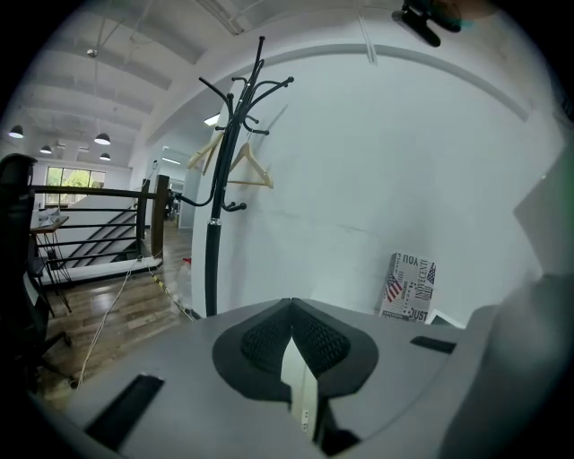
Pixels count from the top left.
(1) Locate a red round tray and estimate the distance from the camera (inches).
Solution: I can't answer that: there isn't a red round tray in the photo.
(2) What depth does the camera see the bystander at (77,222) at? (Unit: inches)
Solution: I can't find the bystander in this picture.
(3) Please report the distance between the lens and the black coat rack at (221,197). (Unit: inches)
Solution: Roughly 16.8 in.
